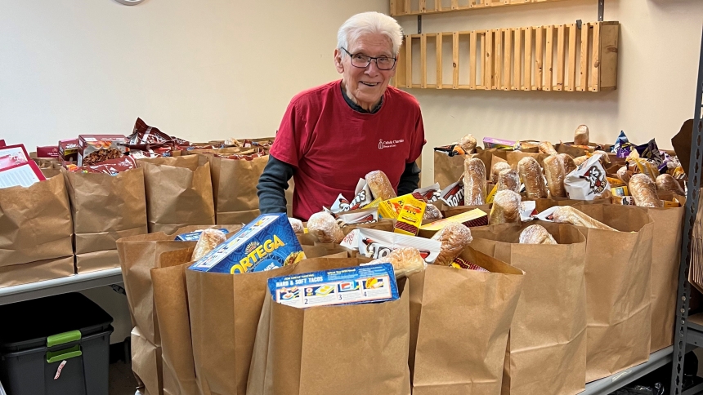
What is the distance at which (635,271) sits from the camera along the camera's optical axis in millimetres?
1374

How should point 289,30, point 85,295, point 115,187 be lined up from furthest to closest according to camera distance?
1. point 289,30
2. point 85,295
3. point 115,187

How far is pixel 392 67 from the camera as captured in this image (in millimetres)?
2066

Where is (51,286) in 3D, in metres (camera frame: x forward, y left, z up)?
(2.23, 1.08, -0.32)

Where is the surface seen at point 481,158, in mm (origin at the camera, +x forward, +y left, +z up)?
(2781, -586, 175)

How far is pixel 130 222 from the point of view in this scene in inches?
93.6

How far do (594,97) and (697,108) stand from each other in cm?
219

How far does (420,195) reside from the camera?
1670 mm

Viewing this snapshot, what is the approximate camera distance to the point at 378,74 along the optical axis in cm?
204

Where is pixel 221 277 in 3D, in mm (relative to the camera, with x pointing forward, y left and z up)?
(1006, 211, -131)

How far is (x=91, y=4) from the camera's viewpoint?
12.1 ft

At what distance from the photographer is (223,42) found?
4242 mm

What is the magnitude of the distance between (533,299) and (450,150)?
6.04 ft

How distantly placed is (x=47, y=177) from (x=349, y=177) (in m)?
1.17

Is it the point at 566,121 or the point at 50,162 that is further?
the point at 566,121

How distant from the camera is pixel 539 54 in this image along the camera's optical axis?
12.3ft

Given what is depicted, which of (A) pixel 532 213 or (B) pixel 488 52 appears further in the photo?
(B) pixel 488 52

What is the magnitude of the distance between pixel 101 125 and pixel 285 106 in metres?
1.30

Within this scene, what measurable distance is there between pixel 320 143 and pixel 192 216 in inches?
26.5

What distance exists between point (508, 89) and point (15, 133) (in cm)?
299

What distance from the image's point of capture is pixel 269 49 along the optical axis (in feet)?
14.7

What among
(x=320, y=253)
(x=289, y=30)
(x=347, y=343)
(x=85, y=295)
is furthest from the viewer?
(x=289, y=30)

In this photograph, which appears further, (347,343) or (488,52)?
(488,52)
